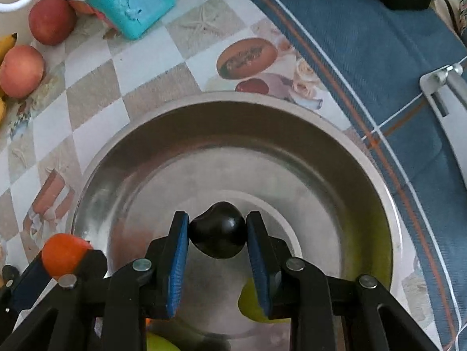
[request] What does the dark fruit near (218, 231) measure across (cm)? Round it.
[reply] approx. 3 cm
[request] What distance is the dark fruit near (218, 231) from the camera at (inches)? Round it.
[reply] approx. 4 in
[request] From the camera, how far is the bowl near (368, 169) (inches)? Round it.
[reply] approx. 5 in
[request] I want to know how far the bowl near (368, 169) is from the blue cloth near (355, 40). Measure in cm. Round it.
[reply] approx. 13 cm
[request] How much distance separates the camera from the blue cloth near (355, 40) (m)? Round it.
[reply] approx. 0.18 m
